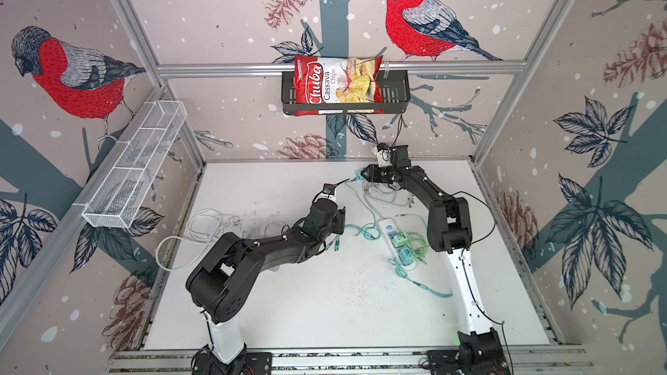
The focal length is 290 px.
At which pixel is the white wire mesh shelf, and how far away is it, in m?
(135, 163), 0.807 m
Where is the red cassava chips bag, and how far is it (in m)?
(317, 79), 0.907 m
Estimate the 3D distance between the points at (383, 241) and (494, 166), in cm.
61.0
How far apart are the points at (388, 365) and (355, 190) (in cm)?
57.1
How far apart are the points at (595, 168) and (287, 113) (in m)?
0.849
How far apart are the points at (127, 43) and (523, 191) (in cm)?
133.9
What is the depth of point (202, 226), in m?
1.037
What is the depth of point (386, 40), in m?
0.932
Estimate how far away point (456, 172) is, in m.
1.223
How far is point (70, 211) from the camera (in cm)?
62.9
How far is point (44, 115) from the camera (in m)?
0.602
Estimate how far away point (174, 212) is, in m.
1.126
